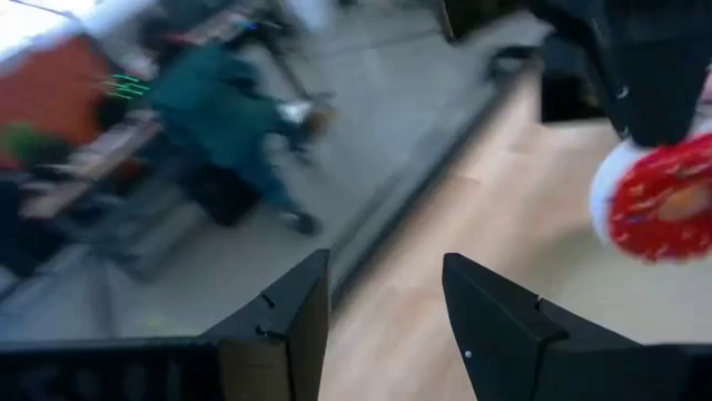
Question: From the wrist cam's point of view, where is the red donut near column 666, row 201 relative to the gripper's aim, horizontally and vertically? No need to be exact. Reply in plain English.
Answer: I'd say 3 inches right and 1 inch up.

